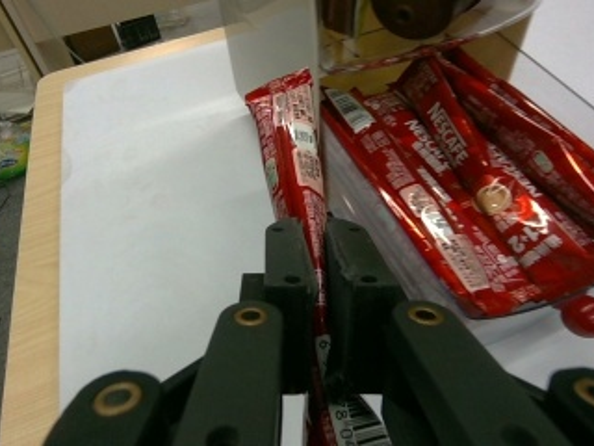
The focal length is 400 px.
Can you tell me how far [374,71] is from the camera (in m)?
0.247

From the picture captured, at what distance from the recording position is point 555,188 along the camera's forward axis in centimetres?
19.5

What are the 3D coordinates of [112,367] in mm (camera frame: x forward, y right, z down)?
(202, -95, 74)

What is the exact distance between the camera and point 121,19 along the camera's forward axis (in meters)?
1.503

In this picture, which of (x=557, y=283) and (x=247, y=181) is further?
(x=247, y=181)

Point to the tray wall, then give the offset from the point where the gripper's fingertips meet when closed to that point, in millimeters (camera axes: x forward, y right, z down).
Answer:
[351,186], offset (83, 22, -25)

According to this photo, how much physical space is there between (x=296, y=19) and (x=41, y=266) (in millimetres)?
238

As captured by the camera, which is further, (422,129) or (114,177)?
(114,177)

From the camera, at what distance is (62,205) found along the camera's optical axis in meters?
0.290

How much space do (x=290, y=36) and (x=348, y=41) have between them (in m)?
0.028

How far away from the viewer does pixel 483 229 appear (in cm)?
19.2

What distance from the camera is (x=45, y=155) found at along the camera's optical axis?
366mm

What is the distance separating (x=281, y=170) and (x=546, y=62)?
1.189ft

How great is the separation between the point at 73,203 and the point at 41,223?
0.039 metres

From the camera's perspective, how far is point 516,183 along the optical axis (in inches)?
7.41

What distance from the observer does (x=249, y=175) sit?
0.295 meters

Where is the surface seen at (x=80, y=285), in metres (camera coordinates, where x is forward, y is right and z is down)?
(0.240, -0.132, 0.038)

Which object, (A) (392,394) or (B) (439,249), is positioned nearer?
(A) (392,394)
